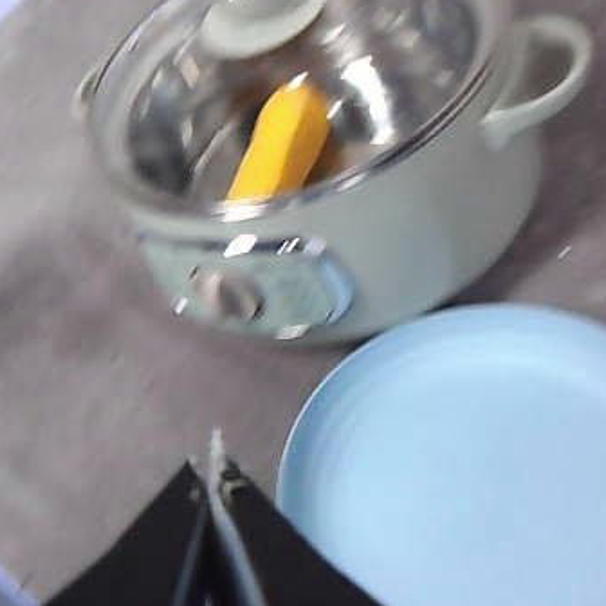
Suppose the robot picks up the knob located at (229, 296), then the lid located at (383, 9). Which way does its hand move between the picks, right or left?
Right
After a quarter turn clockwise of the image, which of the lid or the knob lies closer to the right edge?
The lid
From the camera's view, to catch the lid before it topples sideways into the knob, put the support on its right or left side?
Left
To group a napkin with the plate located at (504, 468), which side of the photo, left or right, should it be placed on?
Right
